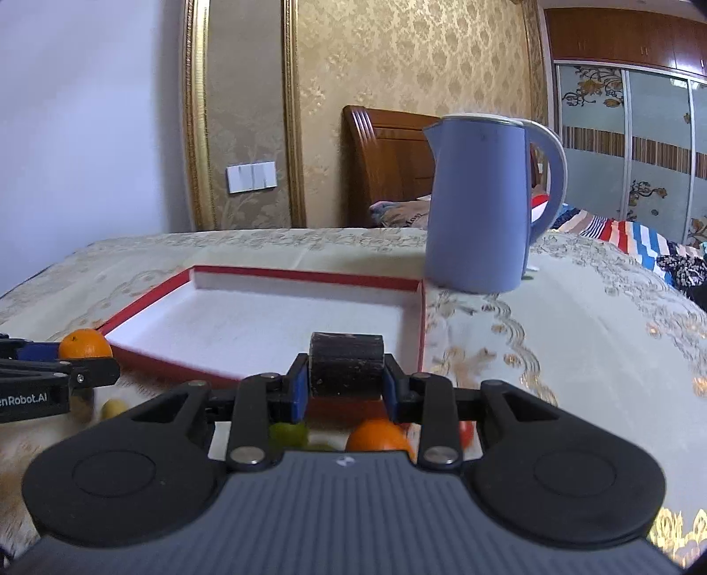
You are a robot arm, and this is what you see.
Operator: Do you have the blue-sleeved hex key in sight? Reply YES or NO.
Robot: NO.
Operator: Need depth of the spot at pixel (246, 222) from the camera. (Unit: cm)
Robot: 110.9 centimetres.
Operator: If you measured straight from the blue kettle at (477, 203) to the spot at pixel (221, 397) with a ruler, what would you get in cm? If it isn't there, say 'missing'.
Robot: 38.7 centimetres.
